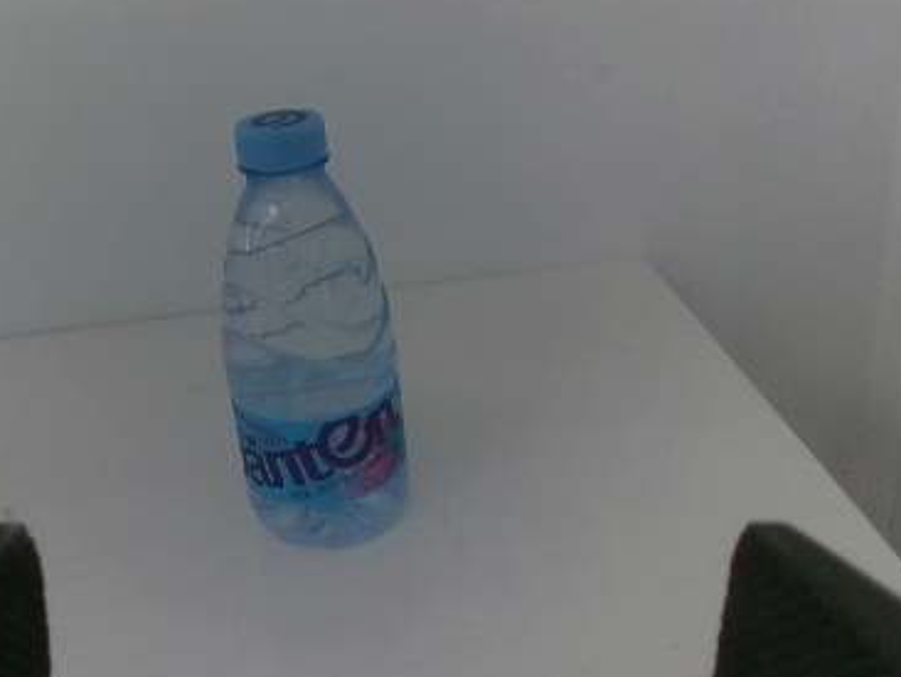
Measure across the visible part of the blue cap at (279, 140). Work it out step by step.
True span ≈ 3.0 cm
Opposite edges: (236, 149), (323, 133)
Apparent span = √((323 − 236)² + (149 − 133)²) = 88 px
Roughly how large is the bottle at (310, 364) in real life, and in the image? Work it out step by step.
True span ≈ 16.7 cm
Opposite edges: (285, 112), (329, 546)
Apparent span = √((329 − 285)² + (546 − 112)²) = 436 px
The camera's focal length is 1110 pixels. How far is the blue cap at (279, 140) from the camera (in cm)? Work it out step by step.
Distance from the camera = focal length × true span / apparent span = 1110 × 3.0 / 88 = 37.8 cm
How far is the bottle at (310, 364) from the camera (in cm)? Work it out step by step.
Distance from the camera = focal length × true span / apparent span = 1110 × 16.7 / 436 = 42.5 cm
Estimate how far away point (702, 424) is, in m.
0.492
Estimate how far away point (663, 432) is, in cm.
49.1
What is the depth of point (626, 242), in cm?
65.7
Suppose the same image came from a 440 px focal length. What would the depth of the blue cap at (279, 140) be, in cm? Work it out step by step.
Distance from the camera = focal length × true span / apparent span = 440 × 3.0 / 88 = 15.0 cm
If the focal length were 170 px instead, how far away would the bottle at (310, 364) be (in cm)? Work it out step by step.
Distance from the camera = focal length × true span / apparent span = 170 × 16.7 / 436 = 6.5 cm
